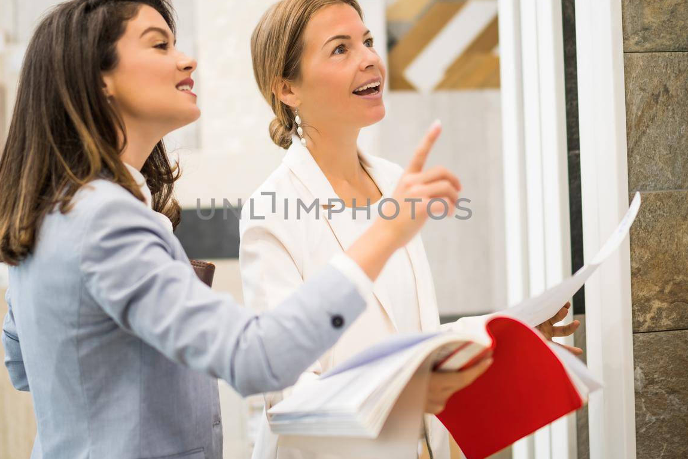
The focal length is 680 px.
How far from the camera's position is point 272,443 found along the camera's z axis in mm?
1220

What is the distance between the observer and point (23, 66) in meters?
1.05

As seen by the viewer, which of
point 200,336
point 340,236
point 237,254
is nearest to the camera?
point 200,336

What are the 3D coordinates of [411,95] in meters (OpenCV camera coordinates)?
(0.30, -0.59, 2.98)

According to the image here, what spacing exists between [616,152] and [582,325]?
16.9 inches

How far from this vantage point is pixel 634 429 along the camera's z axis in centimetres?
141

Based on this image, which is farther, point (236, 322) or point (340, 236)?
point (340, 236)

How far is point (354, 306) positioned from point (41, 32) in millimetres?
652

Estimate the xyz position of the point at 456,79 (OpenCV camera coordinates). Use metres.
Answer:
(0.50, -0.67, 3.02)

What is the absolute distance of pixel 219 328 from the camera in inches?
31.1

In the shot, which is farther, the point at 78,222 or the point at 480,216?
the point at 480,216

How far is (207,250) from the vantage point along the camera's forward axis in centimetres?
289

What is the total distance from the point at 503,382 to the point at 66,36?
0.83 meters

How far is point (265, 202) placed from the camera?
1.22 metres

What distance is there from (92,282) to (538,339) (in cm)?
58

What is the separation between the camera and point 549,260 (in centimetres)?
161

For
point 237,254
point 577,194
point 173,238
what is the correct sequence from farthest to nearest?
point 237,254
point 577,194
point 173,238

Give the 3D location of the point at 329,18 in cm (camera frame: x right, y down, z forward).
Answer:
(-3, -42, 133)

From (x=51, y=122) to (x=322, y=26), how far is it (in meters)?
0.57

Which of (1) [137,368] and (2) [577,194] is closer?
(1) [137,368]

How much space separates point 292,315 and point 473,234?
2280 millimetres

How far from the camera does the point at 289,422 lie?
859 millimetres

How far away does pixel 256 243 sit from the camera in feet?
3.88
